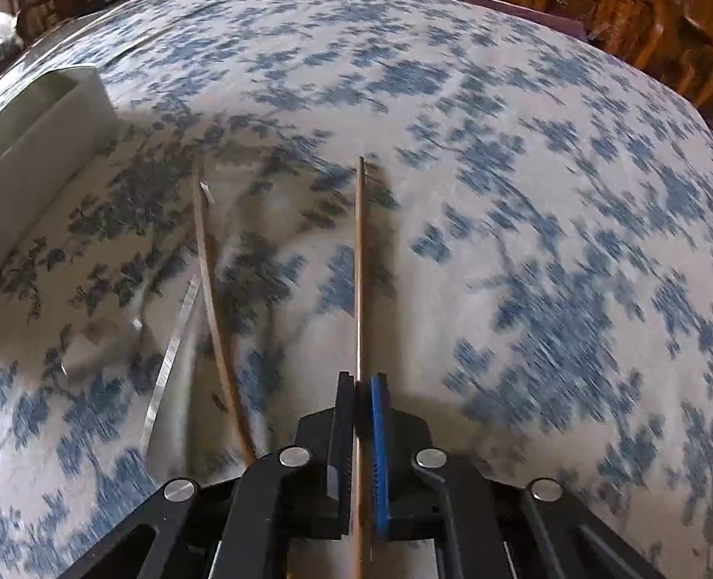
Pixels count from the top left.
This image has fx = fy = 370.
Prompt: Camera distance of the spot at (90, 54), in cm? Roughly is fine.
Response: ~34 cm

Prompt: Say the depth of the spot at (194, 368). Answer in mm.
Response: ~133 mm

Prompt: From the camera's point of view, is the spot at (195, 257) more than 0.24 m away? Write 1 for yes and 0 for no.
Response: 0

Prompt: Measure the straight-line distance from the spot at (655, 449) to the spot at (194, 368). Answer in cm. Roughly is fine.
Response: ~20 cm

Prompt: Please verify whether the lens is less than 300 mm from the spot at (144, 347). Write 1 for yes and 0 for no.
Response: 1

